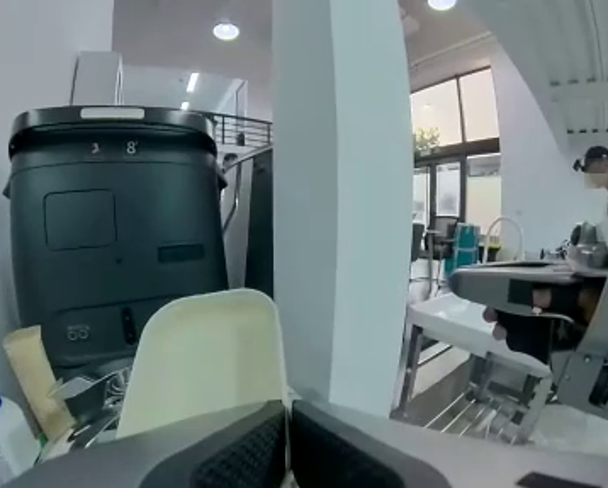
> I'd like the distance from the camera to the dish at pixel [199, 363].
Roughly 0.128 meters.
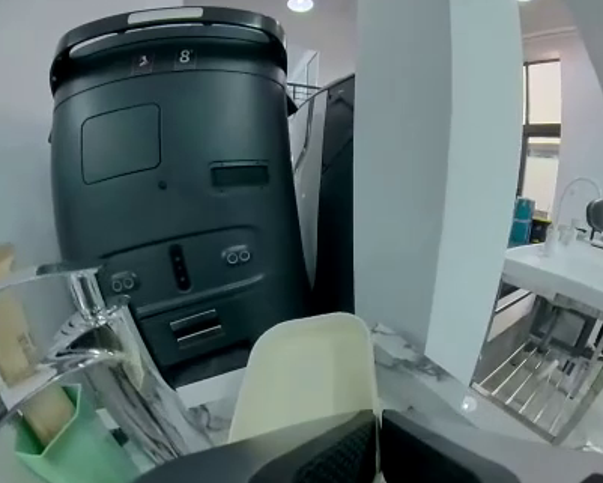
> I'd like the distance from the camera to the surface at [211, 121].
Roughly 0.448 meters.
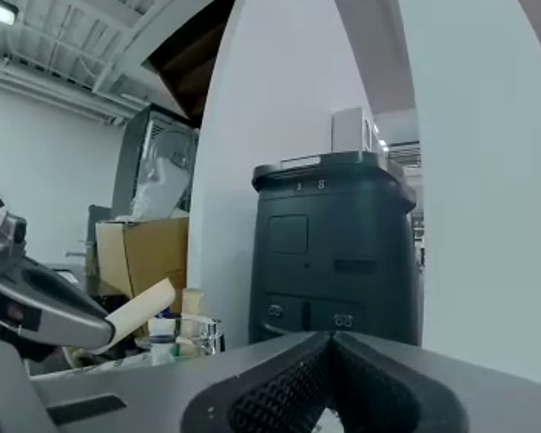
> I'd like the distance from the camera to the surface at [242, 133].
Roughly 1.093 meters.
